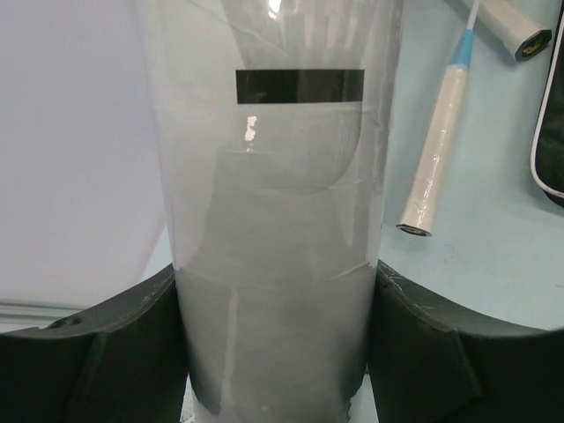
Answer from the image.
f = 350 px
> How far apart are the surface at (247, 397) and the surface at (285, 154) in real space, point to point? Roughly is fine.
About 7 cm
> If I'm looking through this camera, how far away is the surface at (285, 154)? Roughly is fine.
About 7 cm
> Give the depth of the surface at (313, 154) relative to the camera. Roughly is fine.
About 7 cm
